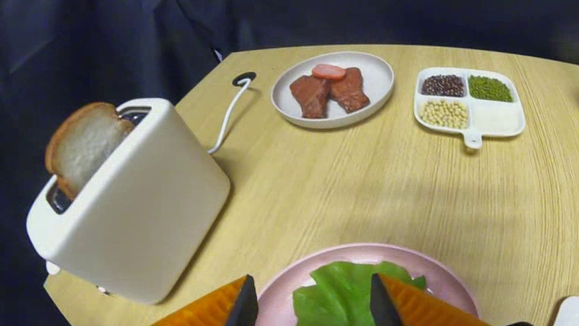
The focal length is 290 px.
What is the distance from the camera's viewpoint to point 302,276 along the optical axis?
251 millimetres

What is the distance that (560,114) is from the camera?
0.289 metres

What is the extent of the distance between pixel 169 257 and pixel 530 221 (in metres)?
0.386

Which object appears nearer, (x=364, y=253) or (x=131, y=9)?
(x=364, y=253)

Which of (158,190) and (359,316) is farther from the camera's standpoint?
(158,190)

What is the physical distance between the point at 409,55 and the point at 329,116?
248 millimetres

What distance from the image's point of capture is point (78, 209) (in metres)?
0.192

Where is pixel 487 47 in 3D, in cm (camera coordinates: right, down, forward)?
(43.9, -30.0, 50.0)

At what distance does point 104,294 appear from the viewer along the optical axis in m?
0.320

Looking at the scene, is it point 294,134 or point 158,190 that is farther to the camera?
point 294,134

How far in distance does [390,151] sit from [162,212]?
27.6 cm

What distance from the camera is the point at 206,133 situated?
1.669ft

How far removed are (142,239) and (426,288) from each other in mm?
265

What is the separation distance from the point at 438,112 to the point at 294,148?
208mm

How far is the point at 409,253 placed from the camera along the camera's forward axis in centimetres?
22.2

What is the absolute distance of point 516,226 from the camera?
0.226 m

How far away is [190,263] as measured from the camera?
0.323 meters

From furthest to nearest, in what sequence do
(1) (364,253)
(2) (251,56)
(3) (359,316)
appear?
(2) (251,56), (1) (364,253), (3) (359,316)

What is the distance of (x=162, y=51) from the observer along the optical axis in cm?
85.7

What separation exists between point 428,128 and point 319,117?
15.3 cm

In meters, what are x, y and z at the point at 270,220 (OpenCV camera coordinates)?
(-0.023, 0.076, 0.336)

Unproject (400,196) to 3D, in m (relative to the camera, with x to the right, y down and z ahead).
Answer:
(0.120, 0.043, 0.303)

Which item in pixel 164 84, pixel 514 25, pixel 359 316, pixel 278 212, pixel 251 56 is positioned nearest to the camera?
pixel 359 316
